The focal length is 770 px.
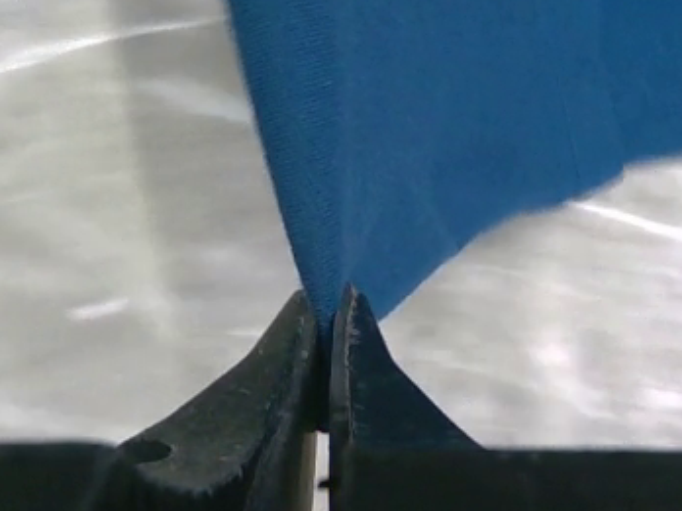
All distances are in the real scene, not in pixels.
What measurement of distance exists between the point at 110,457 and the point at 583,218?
11.31 inches

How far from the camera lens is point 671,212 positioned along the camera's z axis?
0.308 metres

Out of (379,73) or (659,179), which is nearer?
(379,73)

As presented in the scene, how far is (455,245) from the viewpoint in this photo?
0.288 m

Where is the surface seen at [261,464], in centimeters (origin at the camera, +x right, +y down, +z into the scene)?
(-0.7, 2.0, 7.4)

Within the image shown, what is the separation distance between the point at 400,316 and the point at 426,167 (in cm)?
6.1

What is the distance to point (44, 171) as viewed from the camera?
0.860ft

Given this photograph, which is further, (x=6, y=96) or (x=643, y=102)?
(x=643, y=102)

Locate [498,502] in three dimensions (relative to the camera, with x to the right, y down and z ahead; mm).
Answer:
(7, 10, 33)

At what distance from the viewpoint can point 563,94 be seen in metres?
0.280

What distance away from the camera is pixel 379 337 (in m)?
0.119

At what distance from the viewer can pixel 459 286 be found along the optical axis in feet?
0.981

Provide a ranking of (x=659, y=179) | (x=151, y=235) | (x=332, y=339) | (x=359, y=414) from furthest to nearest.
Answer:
1. (x=659, y=179)
2. (x=151, y=235)
3. (x=332, y=339)
4. (x=359, y=414)

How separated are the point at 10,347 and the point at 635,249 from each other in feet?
0.789

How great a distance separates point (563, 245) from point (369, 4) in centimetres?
12.3

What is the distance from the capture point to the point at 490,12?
264 mm

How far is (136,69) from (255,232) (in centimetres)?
7.0

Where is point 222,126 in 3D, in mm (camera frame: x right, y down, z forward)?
(-41, -45, 269)

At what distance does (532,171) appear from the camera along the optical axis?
285 millimetres

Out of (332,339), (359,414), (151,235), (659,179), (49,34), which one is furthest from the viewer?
(659,179)

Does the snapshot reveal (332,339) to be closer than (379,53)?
Yes

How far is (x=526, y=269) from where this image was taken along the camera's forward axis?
0.302 meters
